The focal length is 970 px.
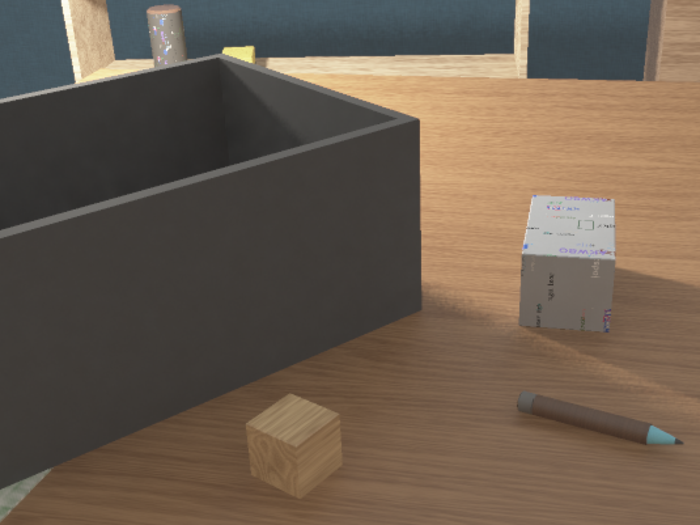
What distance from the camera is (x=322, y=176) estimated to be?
0.717 m

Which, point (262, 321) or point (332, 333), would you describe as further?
point (332, 333)

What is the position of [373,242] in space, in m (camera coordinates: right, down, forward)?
(0.019, -0.016, 0.771)

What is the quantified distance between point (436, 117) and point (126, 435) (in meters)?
0.765

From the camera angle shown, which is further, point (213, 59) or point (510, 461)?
point (213, 59)

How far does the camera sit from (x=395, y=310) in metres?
0.812

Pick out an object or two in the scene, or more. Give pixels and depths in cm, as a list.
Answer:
- box (568,263): 76.8 cm
- block (295,445): 59.8 cm
- marker (593,419): 65.9 cm

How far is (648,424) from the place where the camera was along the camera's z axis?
64.6cm

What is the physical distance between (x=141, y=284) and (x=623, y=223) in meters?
0.534

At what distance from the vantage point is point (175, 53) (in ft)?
6.214

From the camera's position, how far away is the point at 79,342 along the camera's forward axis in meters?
0.638

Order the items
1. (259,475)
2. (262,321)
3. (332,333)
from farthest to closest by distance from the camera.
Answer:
(332,333)
(262,321)
(259,475)

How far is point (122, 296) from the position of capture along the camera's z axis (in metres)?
0.647

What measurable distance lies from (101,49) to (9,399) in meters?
1.459

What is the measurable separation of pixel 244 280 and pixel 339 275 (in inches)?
3.48

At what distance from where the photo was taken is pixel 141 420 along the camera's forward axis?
689 mm

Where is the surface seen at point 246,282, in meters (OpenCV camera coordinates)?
(-0.075, 0.014, 0.706)

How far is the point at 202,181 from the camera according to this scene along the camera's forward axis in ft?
2.151
